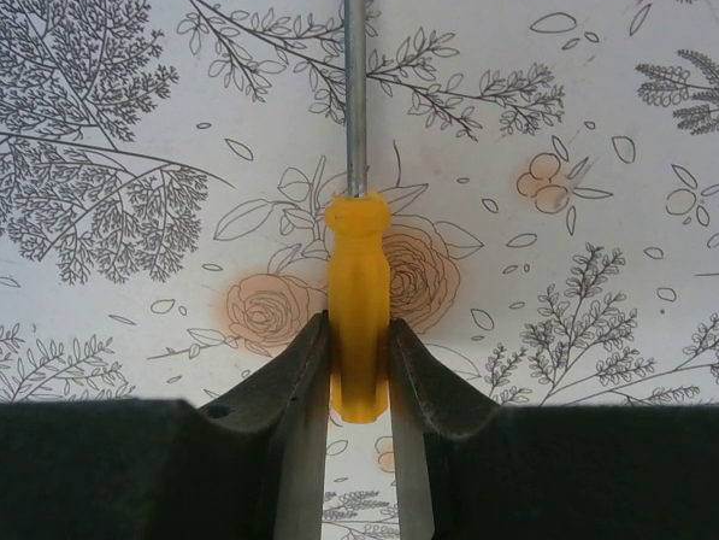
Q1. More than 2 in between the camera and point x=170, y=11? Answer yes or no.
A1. Yes

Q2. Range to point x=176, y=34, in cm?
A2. 12.0 cm

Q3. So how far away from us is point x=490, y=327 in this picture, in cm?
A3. 15.0 cm

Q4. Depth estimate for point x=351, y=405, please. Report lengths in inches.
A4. 5.7 in

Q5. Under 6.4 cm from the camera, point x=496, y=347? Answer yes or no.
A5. No

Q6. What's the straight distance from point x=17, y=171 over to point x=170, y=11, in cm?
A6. 6.5 cm

